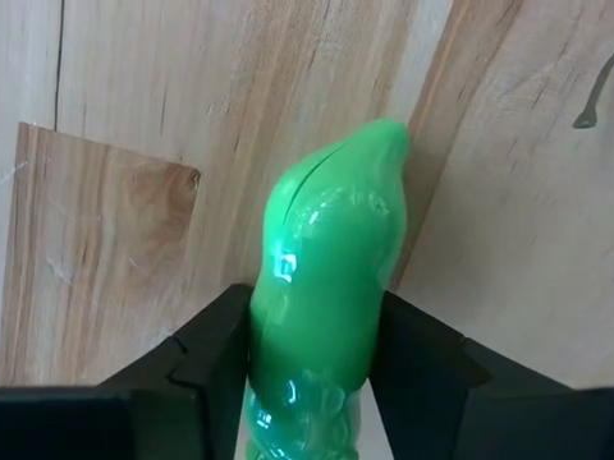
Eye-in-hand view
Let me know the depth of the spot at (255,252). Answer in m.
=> about 0.104 meters
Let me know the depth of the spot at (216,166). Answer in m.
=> about 0.097 meters
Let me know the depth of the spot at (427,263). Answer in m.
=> about 0.111 meters
